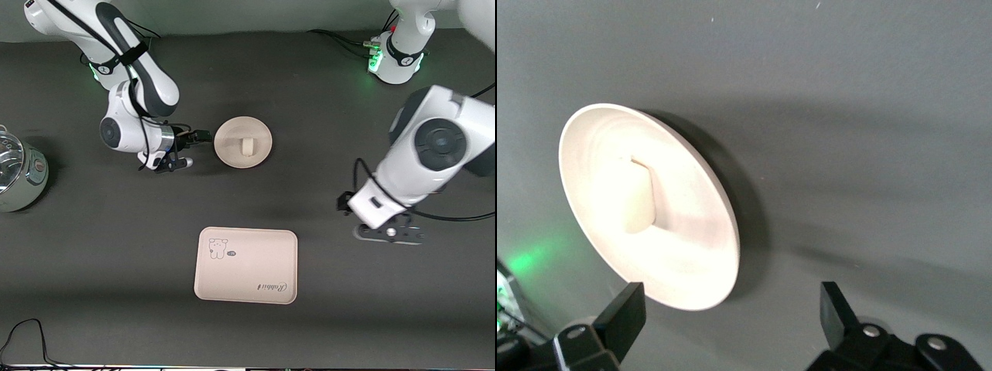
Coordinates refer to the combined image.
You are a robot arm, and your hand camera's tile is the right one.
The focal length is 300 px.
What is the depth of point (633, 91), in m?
0.232
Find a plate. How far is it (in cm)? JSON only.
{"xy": [683, 255], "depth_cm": 27.9}
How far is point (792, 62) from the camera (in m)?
0.169
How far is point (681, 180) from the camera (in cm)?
24.0
